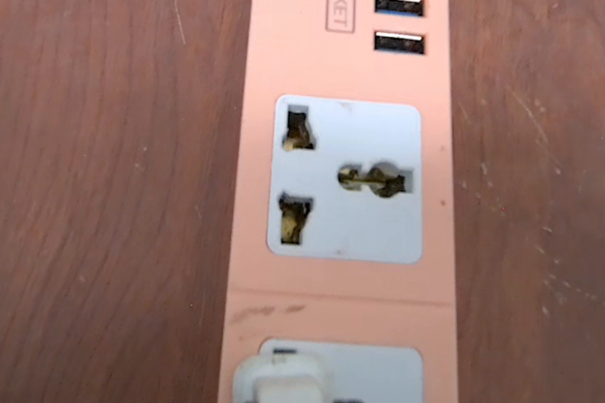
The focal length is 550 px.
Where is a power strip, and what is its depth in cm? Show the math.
Location: (343, 216)
Edge pixels: (236, 192), (452, 187)
Apparent size = sqrt((452 - 236)^2 + (192 - 187)^2) = 216 px
Physical size: about 6.1 cm
Depth = focal length * physical size / apparent size = 550 * 6.1 / 216 = 15.5 cm
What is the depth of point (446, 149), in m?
0.158
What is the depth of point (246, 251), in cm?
14.6
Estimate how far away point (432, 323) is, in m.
0.146
